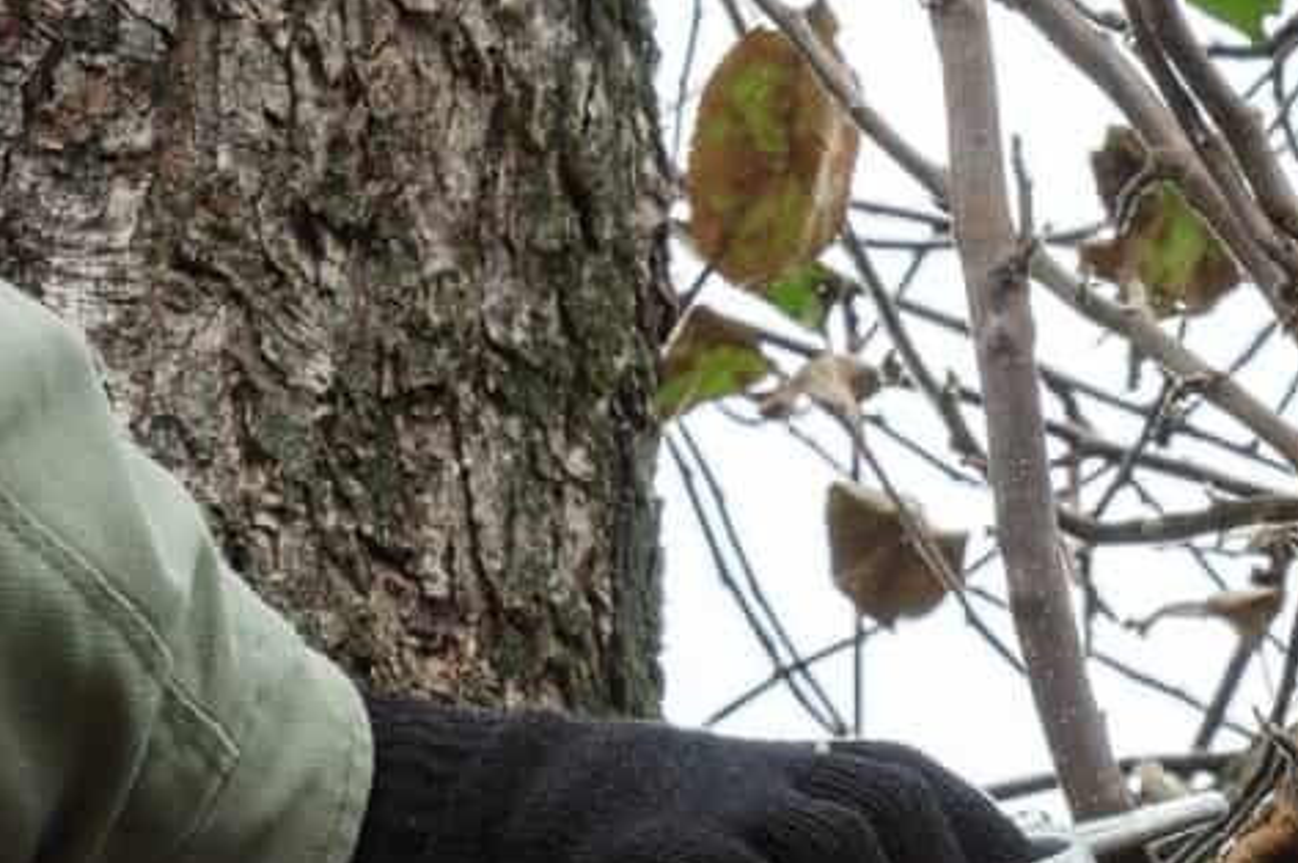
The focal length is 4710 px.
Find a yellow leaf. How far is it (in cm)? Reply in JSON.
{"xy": [768, 160], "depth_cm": 128.5}
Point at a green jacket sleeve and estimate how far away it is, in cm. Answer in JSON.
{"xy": [59, 660], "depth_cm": 94.7}
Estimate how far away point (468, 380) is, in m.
1.21
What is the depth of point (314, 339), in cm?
118.4
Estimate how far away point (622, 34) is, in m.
1.34
